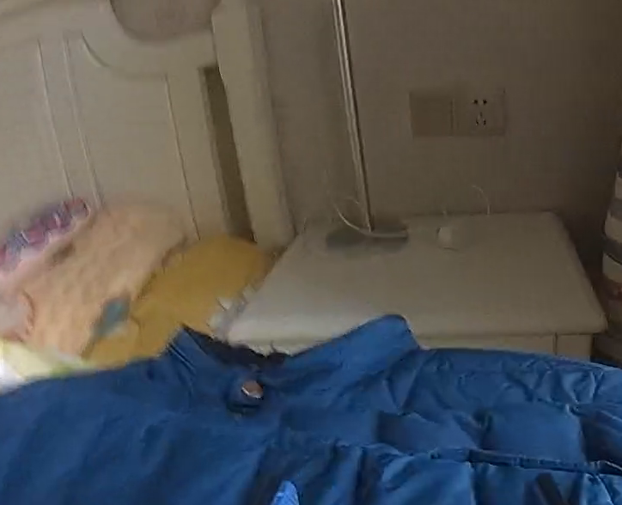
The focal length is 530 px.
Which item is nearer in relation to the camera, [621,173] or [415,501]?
[415,501]

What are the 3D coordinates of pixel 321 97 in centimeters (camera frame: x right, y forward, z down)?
(1.2, 98.5, -29.7)

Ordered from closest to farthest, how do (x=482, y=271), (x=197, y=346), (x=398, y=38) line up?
(x=197, y=346)
(x=482, y=271)
(x=398, y=38)

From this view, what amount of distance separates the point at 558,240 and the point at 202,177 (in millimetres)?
699

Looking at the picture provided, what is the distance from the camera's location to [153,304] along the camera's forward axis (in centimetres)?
88.9

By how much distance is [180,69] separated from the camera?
39.18 inches

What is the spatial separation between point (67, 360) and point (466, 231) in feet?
2.25

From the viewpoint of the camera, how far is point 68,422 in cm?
26.5

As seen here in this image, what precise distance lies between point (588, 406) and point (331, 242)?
774 millimetres

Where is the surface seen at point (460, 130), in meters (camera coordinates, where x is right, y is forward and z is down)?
(0.267, 0.948, -0.234)

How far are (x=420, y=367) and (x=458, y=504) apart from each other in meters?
0.14

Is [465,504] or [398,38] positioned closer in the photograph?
[465,504]

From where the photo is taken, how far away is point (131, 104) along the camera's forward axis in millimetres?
1053

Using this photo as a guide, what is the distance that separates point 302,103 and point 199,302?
0.42m

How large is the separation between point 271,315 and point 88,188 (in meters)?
0.65

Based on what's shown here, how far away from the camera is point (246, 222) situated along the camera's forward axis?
1.10m

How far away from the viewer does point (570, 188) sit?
3.044ft

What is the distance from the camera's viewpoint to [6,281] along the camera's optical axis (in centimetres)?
84.2

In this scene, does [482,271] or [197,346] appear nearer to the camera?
[197,346]

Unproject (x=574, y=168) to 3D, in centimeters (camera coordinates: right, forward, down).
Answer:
(48.7, 91.3, -17.7)

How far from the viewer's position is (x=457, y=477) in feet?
0.61

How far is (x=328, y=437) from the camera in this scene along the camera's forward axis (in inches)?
9.34

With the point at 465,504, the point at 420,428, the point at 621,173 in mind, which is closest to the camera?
the point at 465,504
